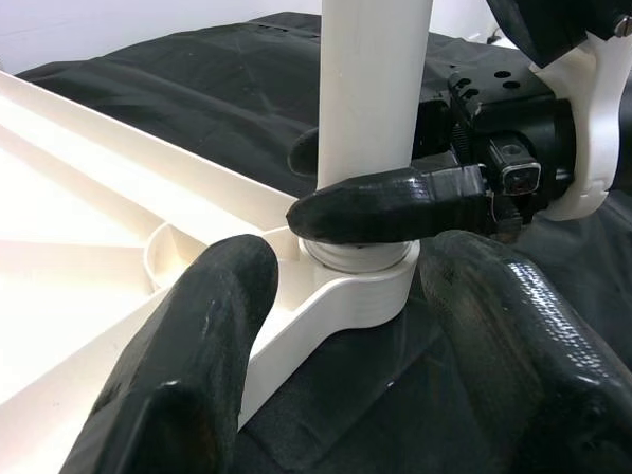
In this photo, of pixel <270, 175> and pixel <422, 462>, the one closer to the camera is pixel <422, 462>.
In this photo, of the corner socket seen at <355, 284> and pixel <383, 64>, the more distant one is the corner socket seen at <355, 284>.
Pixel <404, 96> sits 5.5 inches from the camera.
